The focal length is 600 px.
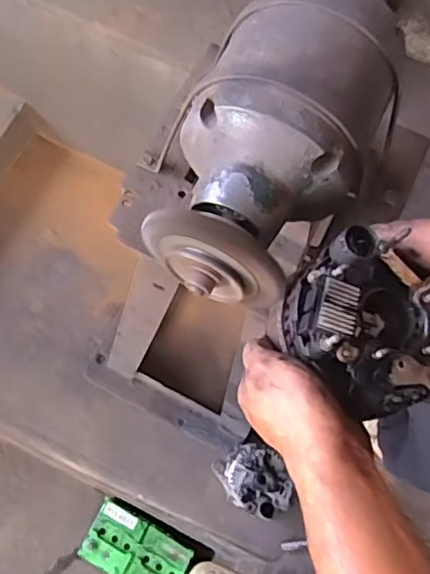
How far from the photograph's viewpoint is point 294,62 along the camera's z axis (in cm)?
48.3

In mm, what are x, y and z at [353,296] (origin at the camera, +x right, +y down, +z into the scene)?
(100, 5, 453)

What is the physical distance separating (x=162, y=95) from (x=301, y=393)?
0.858 m

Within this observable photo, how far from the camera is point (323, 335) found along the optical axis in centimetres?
44.3

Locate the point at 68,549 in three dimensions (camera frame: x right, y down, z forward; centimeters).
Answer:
(-47.6, 82.9, 198.2)

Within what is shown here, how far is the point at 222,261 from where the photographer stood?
47.6 centimetres

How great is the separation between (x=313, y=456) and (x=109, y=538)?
1.540m

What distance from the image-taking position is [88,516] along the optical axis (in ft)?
6.602

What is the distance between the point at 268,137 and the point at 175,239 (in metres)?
0.111

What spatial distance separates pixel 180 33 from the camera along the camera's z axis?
3.465 ft

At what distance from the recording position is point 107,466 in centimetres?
129.1

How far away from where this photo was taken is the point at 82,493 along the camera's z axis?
2.019 m

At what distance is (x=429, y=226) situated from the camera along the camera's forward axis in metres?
0.480

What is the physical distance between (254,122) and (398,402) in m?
0.236

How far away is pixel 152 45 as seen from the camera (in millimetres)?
1055

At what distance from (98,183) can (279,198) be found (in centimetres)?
110.1

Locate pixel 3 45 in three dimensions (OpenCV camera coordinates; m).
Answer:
(-0.466, -0.532, 1.252)
